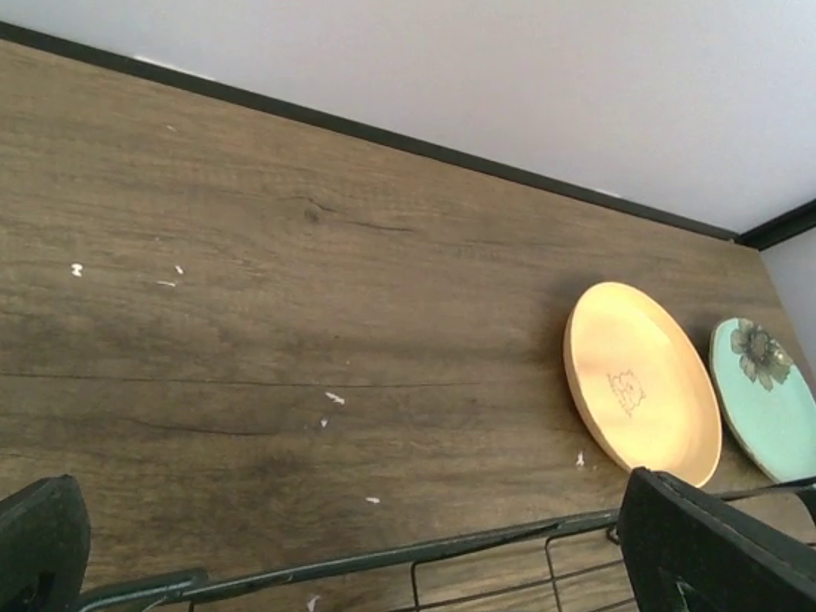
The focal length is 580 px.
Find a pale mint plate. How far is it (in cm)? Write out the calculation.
Position in the image: (770, 399)
Endpoints: (742, 318), (791, 479)
Apparent size = sqrt((791 - 742)^2 + (479 - 318)^2) = 168 px
True size ≈ 18.3 cm
Depth = focal length * true size / apparent size = 580 * 18.3 / 168 = 63.2 cm
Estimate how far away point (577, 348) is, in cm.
52.8
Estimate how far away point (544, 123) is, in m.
0.593
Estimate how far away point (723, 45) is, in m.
0.528
